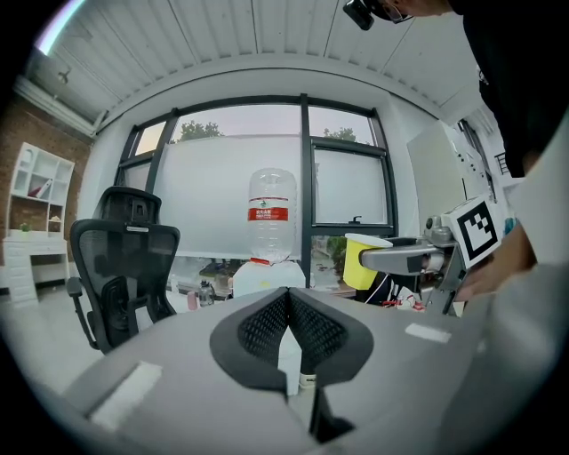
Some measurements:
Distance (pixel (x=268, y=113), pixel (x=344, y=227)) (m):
1.421
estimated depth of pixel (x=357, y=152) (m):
1.137
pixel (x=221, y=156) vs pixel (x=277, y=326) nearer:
pixel (x=277, y=326)
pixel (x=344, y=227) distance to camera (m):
1.091
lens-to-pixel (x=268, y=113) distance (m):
1.192
